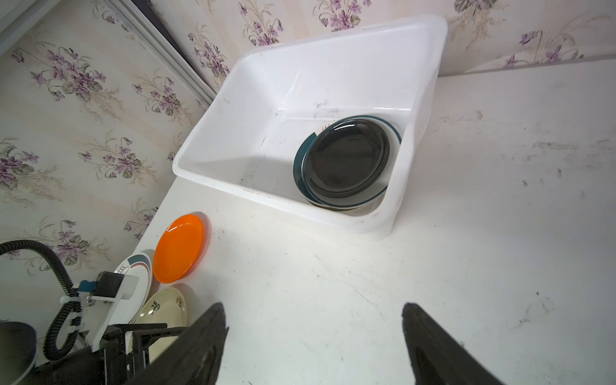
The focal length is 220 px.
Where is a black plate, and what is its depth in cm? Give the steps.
Location: (347, 155)
Opposite edges: (322, 195), (371, 120)
Span in pixels = √((371 − 322)² + (195 − 120)²) = 90 px
Actual span ≈ 15.2 cm
Distance = focal length × actual span ÷ span in pixels = 220 × 15.2 ÷ 90 = 37.2 cm
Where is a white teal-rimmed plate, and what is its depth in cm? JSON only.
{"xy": [135, 266], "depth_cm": 55.4}
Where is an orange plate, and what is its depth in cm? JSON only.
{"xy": [176, 254], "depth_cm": 50.7}
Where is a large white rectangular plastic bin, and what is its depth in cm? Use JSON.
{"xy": [306, 83], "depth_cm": 50.9}
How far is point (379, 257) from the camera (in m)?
0.336
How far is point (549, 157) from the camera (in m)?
0.303
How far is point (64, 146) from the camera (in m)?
0.513
